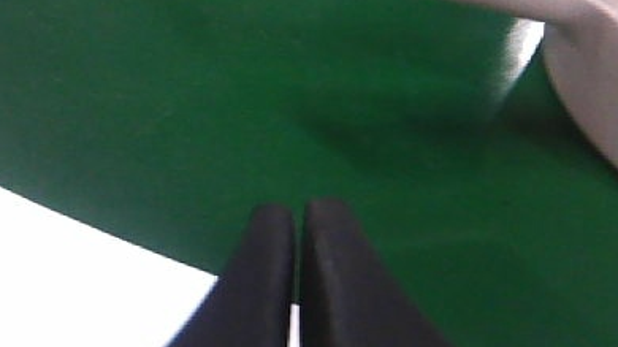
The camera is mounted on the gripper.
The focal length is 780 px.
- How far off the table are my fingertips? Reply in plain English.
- The tool tip's height over the table is 0.11 metres.
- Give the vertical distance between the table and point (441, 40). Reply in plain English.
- Point (441, 40) is 0.00 metres above the table.
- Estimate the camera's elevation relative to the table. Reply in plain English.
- The lens's height over the table is 0.20 metres.
